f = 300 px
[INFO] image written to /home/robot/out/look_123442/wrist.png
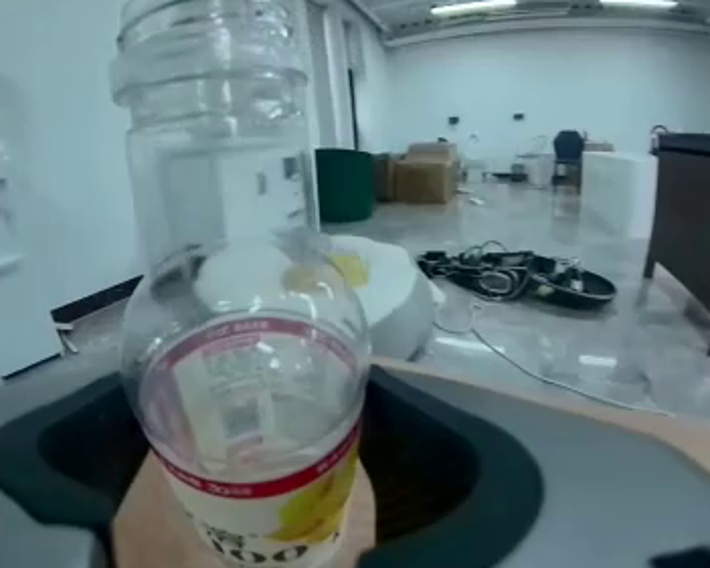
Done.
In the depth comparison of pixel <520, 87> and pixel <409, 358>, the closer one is pixel <409, 358>.
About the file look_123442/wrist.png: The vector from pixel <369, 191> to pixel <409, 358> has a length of 1928 mm.
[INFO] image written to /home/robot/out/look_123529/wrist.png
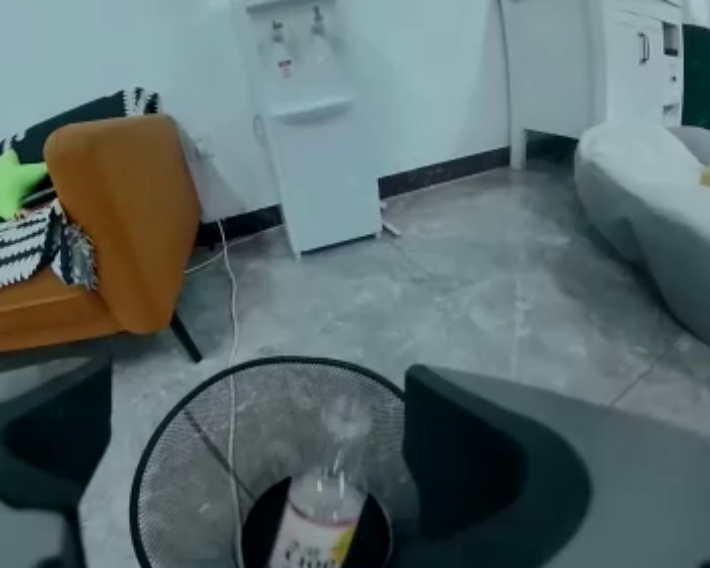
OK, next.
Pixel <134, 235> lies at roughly 391 mm from the camera.
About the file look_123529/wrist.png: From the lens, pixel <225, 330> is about 694 mm away.
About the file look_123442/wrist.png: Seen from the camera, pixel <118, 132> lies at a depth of 1051 mm.
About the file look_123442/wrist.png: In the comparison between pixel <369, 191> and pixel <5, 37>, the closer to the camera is pixel <5, 37>.
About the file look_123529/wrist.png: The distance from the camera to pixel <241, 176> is 962 mm.
